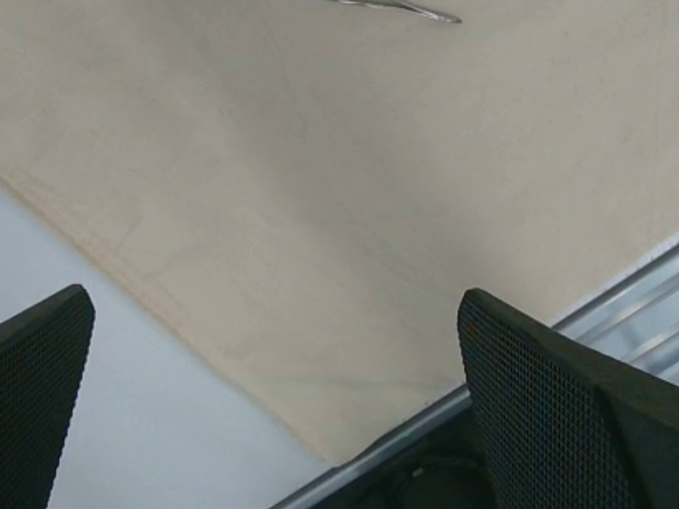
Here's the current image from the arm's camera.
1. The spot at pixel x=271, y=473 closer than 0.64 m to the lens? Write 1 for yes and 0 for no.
1
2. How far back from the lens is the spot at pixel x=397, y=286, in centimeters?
Looks like 35.6 cm.
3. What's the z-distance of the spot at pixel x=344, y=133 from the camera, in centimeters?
The spot at pixel x=344, y=133 sits about 31.1 cm away.
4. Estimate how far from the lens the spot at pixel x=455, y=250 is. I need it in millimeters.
Looks like 350 mm.
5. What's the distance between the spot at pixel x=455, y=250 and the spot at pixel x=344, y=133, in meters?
Just about 0.090 m.
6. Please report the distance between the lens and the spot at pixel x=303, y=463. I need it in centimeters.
About 40.7 cm from the camera.
